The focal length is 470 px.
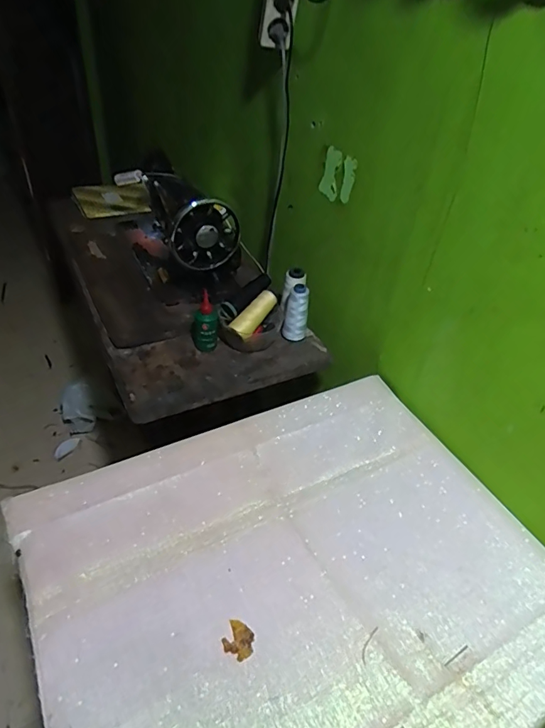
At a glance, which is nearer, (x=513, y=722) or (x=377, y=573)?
(x=513, y=722)

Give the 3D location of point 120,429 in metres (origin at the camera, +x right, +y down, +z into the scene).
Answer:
(-0.513, 0.221, 1.581)

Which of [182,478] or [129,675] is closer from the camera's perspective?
[129,675]

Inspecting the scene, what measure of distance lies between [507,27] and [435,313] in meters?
0.340

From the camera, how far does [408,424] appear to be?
0.753m

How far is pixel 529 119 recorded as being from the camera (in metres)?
0.497

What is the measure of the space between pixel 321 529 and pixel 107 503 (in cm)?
28.5

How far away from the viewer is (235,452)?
691 mm

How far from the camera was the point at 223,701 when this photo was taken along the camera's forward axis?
47.4cm

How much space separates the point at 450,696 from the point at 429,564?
14.1cm

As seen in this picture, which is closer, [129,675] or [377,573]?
[129,675]

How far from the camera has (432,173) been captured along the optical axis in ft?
2.062

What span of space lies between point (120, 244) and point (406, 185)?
0.715 metres

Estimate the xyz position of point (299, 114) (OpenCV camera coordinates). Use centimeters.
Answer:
(4.7, -43.1, 81.0)

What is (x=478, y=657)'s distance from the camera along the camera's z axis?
51.8 cm

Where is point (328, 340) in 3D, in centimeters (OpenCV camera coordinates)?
(11.4, -4.8, 96.1)

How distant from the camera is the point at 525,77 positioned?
1.595ft

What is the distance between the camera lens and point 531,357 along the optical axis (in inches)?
22.72

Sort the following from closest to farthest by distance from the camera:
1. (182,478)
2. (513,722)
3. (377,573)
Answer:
(513,722)
(377,573)
(182,478)

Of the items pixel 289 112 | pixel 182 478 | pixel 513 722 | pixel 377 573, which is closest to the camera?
pixel 513 722

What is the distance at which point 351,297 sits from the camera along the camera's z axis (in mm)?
870

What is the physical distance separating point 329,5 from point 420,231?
1.181 ft

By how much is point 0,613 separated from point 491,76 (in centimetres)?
146.7
